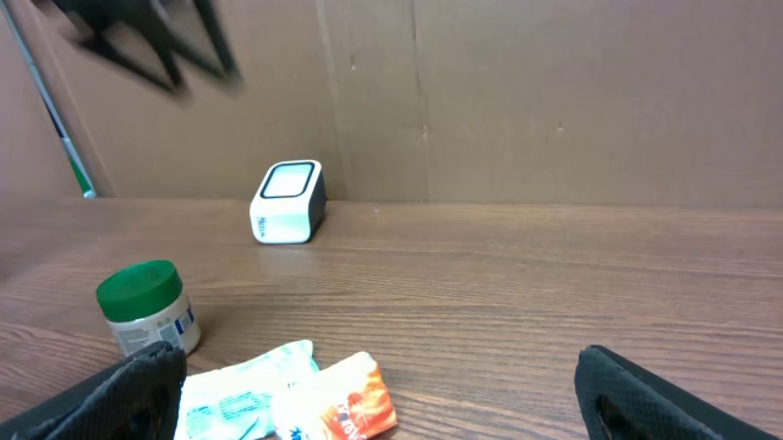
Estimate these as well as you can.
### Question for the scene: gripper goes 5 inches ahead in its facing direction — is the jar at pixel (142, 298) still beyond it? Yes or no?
yes

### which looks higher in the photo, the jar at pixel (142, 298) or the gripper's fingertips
the jar at pixel (142, 298)

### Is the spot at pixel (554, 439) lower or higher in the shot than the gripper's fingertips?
lower

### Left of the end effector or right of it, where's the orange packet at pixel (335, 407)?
left

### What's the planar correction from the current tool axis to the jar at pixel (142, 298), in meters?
left 0.212 meters / down 0.132 meters

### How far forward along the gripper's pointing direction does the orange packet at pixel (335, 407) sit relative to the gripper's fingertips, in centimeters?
11.9 centimeters

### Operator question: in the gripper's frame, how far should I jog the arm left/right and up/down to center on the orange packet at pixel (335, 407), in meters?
left 0.036 meters / down 0.158 meters

